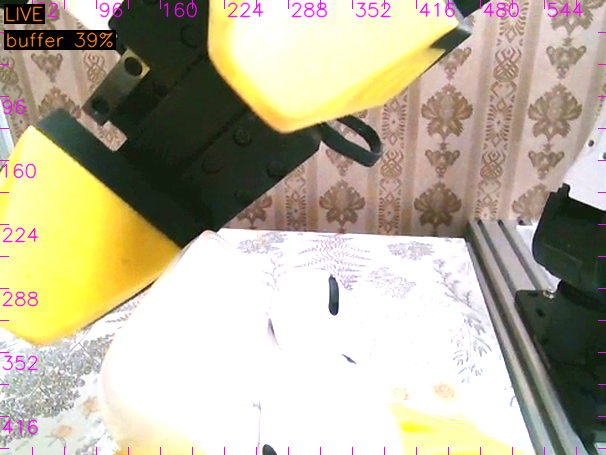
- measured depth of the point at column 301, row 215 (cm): 74.9
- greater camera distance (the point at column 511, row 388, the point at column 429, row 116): point at column 429, row 116
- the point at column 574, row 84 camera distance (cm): 62.5
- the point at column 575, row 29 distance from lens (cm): 60.0
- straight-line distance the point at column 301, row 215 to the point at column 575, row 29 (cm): 43.3
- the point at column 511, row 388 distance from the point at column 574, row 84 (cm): 42.9
